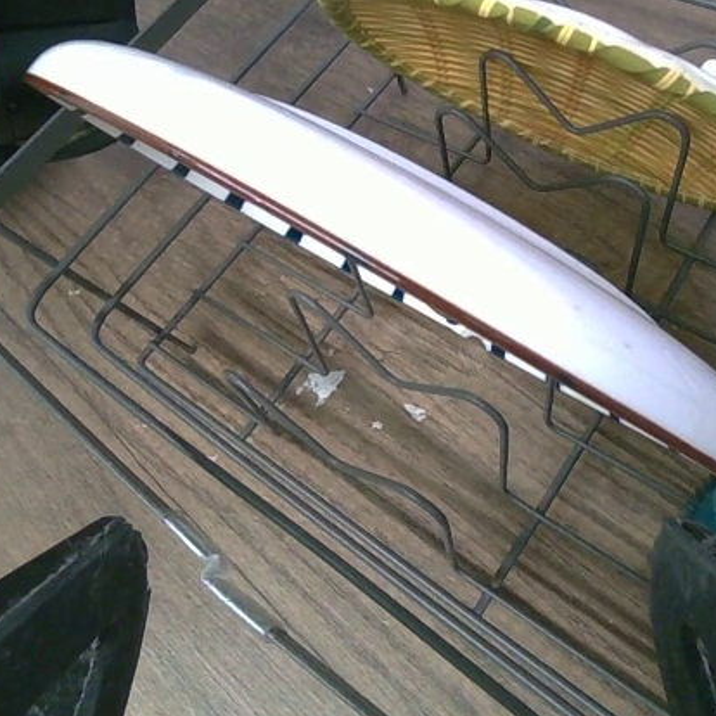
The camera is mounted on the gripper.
To face the tan plate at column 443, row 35 head-on, the hand should translate 1.5 centimeters to the right and 6.1 centimeters up.
The depth of the tan plate is 23.2 centimeters.
For alignment with the dish rack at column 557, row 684, the direction of travel is right.
To be level with the dish rack, the gripper must still advance 7.8 centimeters.
The gripper, to aim squarely at the dish rack, must move in the image down.
